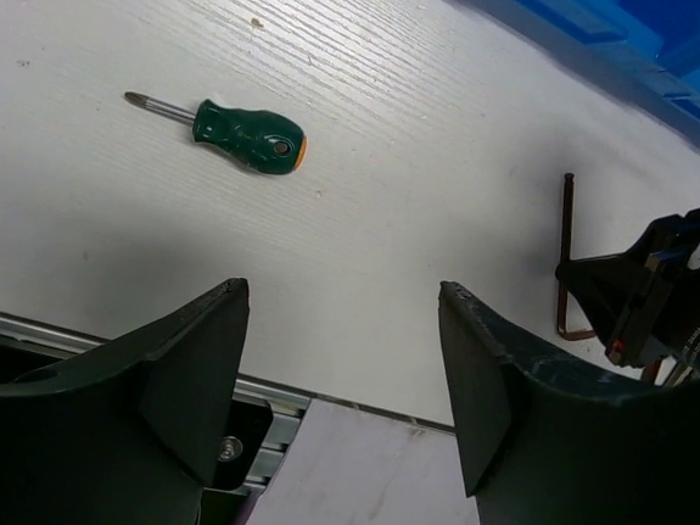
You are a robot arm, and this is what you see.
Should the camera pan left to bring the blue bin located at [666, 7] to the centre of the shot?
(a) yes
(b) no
b
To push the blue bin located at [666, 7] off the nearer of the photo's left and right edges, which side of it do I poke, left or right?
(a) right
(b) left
b
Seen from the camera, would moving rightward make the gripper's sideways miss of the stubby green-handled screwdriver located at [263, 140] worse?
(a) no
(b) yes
b
